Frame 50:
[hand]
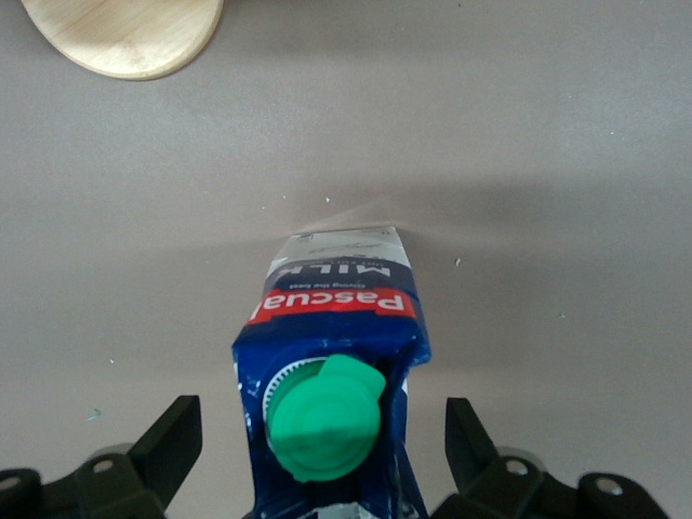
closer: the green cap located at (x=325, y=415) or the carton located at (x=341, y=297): green cap
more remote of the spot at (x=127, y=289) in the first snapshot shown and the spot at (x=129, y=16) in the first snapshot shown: spot at (x=127, y=289) in the first snapshot shown
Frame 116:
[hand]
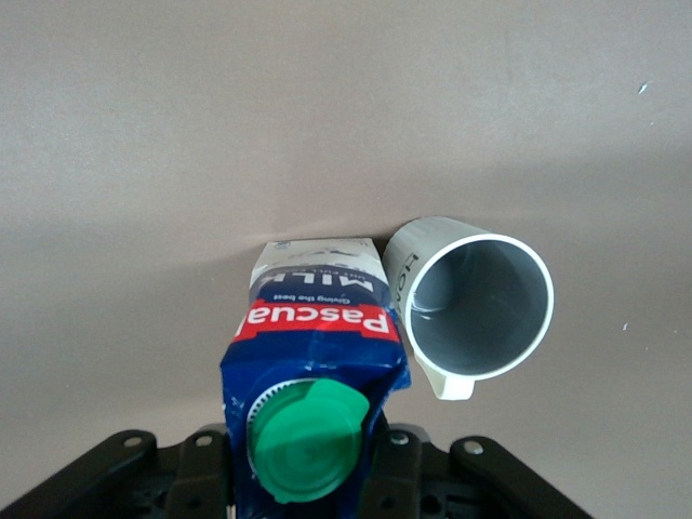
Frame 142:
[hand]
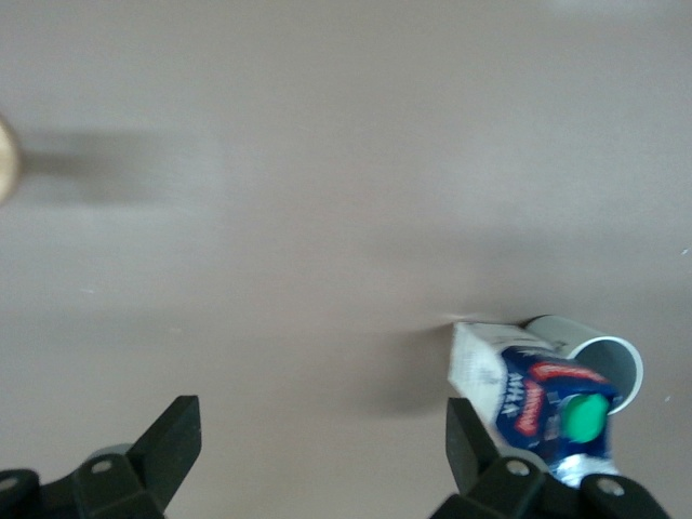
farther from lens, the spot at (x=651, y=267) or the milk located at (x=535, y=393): spot at (x=651, y=267)
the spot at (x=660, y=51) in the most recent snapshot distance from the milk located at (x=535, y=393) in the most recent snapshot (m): 0.421
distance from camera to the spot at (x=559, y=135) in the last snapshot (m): 0.472
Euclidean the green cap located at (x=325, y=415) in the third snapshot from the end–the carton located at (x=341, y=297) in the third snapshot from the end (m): 0.041
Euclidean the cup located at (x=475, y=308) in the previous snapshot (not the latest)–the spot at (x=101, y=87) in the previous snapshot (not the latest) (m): 0.290
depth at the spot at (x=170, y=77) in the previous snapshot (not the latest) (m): 0.270
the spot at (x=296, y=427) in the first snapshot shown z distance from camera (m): 0.110
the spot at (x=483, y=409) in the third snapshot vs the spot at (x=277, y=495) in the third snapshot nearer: spot at (x=483, y=409) in the third snapshot
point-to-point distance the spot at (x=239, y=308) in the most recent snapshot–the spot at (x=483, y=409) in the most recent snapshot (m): 0.279
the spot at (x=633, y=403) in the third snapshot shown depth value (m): 0.520
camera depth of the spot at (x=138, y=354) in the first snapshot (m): 0.321
